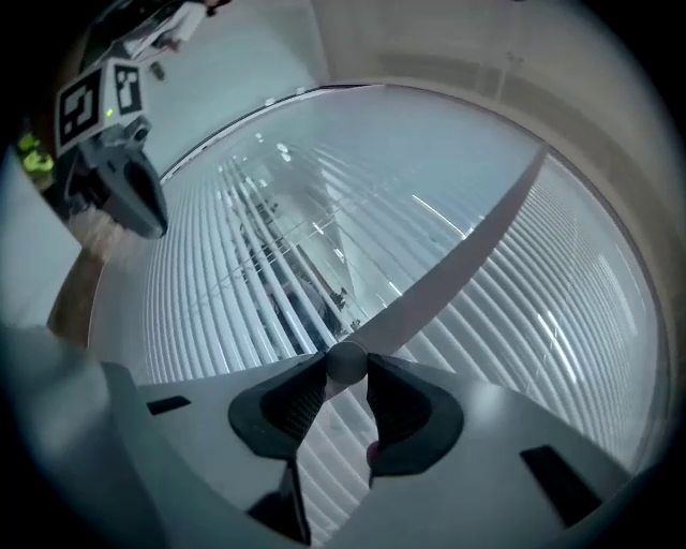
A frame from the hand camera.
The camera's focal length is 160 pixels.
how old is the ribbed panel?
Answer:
can't tell from the photo
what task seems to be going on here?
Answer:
The gripper seems to be grasping a round grey knob on a ribbed, shiny panel, maybe to open or move it.
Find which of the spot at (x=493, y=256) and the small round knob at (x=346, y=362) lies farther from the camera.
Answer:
the spot at (x=493, y=256)
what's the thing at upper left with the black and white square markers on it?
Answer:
It looks like another gripper with fiducial markers mounted on it.
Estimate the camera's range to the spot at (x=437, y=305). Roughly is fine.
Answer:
121 millimeters
